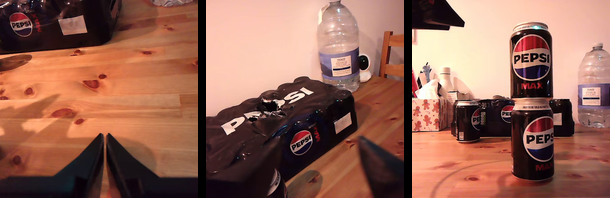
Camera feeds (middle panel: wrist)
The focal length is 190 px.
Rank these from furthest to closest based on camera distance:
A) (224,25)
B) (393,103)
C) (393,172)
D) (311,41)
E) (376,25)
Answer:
(376,25)
(311,41)
(393,103)
(224,25)
(393,172)

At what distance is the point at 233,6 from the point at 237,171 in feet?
1.760

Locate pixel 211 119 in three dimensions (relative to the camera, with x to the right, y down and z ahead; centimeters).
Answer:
(-24.8, 5.3, 50.6)

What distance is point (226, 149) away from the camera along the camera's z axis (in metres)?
0.378

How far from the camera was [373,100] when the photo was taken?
660 mm

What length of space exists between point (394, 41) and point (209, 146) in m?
0.812

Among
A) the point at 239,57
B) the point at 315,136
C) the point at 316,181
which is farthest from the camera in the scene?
the point at 239,57

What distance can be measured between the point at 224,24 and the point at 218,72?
133 millimetres

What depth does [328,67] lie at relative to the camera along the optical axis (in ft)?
2.250

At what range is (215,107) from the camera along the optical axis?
0.567m

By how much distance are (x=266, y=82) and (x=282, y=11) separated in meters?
0.229

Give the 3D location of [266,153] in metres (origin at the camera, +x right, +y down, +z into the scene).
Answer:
(-0.022, 0.031, 0.105)

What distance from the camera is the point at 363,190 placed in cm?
37.2

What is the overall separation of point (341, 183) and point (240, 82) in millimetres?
408

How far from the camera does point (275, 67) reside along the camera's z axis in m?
0.640

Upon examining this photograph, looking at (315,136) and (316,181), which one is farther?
(315,136)

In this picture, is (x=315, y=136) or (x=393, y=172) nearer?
(x=393, y=172)

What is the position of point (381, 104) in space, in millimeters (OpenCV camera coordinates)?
(265, 18, 634)

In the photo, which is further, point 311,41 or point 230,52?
point 311,41

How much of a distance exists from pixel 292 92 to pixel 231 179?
49.0 centimetres

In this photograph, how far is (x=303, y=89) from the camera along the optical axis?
57.2 cm

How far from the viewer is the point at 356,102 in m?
0.676

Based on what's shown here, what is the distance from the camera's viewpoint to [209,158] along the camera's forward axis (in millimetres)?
367
